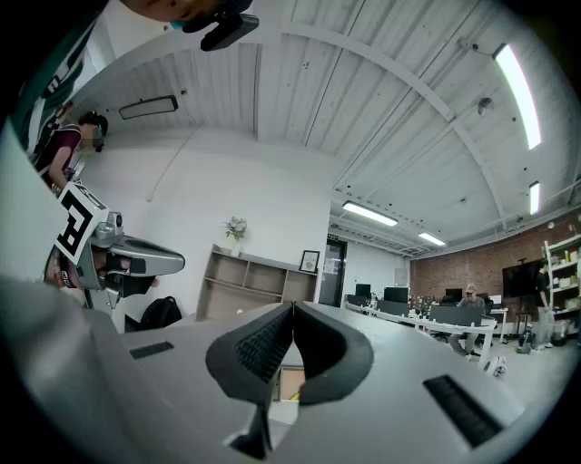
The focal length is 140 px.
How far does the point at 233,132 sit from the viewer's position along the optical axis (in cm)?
155.8

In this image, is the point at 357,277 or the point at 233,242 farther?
the point at 357,277

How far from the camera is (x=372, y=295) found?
3.09m

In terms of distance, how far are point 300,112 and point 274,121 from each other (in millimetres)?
366

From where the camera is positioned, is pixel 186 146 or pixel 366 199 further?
pixel 366 199

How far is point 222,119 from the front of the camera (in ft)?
4.75

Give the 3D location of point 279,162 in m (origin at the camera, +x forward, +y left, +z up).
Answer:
(1.539, 0.179, 0.828)

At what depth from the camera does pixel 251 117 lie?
4.664 ft

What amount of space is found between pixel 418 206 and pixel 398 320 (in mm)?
2331

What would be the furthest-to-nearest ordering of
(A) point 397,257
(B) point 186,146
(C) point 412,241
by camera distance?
1. (A) point 397,257
2. (C) point 412,241
3. (B) point 186,146

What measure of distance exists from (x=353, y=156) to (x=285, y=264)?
175.4 centimetres

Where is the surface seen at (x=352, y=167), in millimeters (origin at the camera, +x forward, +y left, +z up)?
(1922, -913, 1000)

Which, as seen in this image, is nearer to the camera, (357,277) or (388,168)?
(388,168)

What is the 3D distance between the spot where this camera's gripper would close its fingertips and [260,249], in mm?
1146

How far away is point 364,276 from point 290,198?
424.2cm

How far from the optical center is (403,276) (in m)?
4.50

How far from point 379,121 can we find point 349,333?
196.8cm

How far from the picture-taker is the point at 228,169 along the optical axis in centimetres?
137.3

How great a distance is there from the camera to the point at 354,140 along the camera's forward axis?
1.51m

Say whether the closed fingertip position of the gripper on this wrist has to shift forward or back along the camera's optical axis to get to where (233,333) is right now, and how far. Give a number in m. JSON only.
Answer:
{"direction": "back", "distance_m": 0.042}

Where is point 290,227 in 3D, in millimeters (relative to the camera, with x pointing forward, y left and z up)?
(1329, 30, 33)

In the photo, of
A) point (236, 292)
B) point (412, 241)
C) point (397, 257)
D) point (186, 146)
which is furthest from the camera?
point (397, 257)

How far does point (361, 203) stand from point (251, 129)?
2.40 metres

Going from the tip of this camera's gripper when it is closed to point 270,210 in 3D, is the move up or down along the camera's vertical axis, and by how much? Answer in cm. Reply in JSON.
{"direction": "up", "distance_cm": 25.8}

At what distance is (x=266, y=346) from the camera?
0.231 feet

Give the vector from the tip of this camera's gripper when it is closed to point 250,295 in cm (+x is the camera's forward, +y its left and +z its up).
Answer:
(96.7, 36.7, -50.0)

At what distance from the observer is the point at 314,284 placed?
1128 mm
